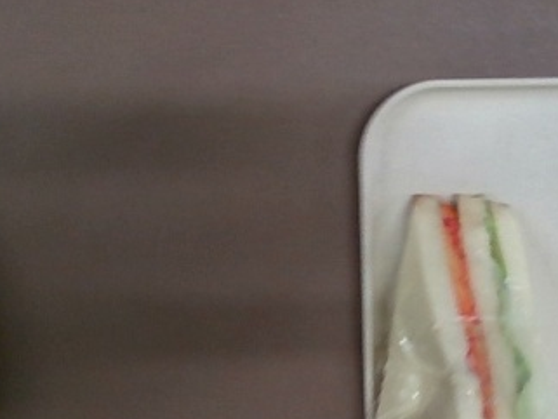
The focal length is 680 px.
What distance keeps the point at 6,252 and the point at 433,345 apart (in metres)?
0.21

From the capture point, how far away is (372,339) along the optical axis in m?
0.33

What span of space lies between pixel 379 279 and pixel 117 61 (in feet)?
0.51

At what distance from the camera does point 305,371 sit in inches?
13.42

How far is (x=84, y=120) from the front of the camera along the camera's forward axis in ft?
1.06

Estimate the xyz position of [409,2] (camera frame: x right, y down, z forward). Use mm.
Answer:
(57, -89, 299)

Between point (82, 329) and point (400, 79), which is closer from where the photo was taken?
point (400, 79)

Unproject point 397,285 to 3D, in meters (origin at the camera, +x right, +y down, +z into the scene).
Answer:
(0.057, 0.037, 0.319)

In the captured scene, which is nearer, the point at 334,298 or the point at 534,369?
the point at 534,369

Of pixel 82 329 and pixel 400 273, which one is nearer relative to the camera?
pixel 400 273

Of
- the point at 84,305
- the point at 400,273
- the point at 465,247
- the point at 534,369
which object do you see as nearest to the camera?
the point at 534,369

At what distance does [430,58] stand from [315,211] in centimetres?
8.7

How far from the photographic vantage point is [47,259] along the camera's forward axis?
339 mm

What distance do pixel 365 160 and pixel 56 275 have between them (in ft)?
0.53

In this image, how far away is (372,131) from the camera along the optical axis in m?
0.30

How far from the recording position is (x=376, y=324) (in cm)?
32.5

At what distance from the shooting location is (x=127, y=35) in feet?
1.03

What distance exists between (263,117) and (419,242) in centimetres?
9.1

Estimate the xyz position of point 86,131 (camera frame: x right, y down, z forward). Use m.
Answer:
(-0.087, -0.035, 0.324)

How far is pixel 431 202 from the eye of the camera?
1.013 ft

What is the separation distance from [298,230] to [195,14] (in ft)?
0.35

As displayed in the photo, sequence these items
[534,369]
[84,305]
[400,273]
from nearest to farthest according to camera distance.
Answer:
[534,369] < [400,273] < [84,305]

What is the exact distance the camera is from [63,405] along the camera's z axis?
0.36 m
